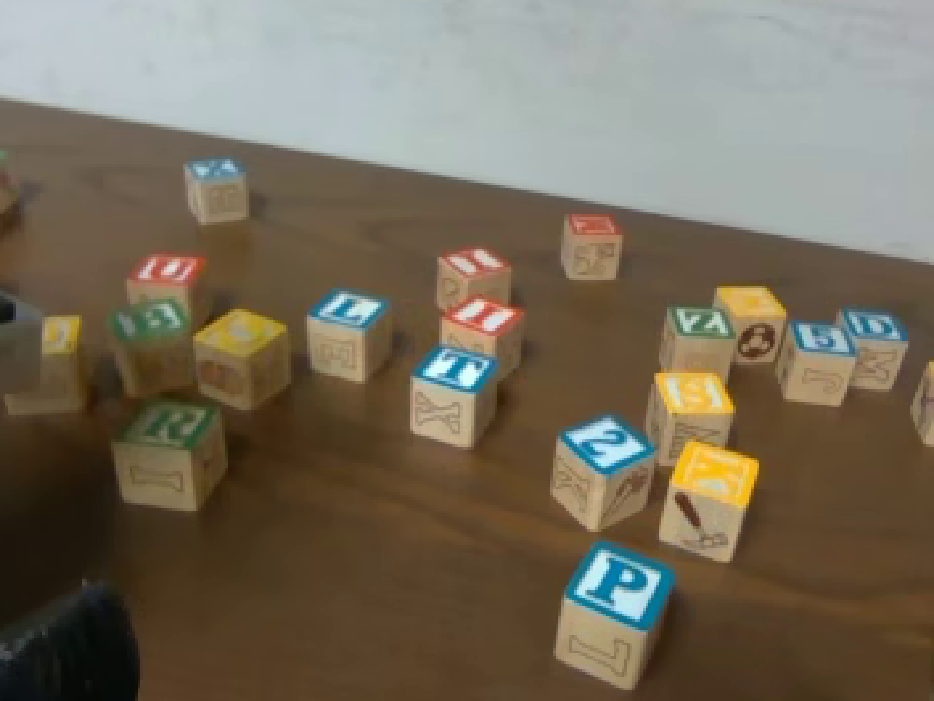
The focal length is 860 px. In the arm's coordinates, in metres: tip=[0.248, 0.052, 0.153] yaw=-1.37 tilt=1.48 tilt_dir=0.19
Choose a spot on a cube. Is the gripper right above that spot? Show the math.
Cube: at (617, 585)
Where the gripper would land: below the picture
Gap right in the picture ≈ 0.028 m
Gap up in the picture ≈ 0.138 m
Picture right, in the arm's axes = (cos(yaw), sin(yaw)) = (cos(-1.37), sin(-1.37)) = (0.199, -0.980)
Picture up, in the arm's axes = (-sin(yaw), cos(yaw)) = (0.980, 0.199)
Move = gap right * picture right + gap up * picture up = 0.028 * (0.199, -0.980) + 0.138 * (0.980, 0.199) = (0.141, 0.000) m
Target = tip + move = (0.248, 0.052) + (0.141, 0.000) = (0.389, 0.052) m
Length of the move = sqrt(0.141^2 + 0.000^2) = 0.141 m
Lined up (within 0.02 m)? 0.141 >= 0.02, so no
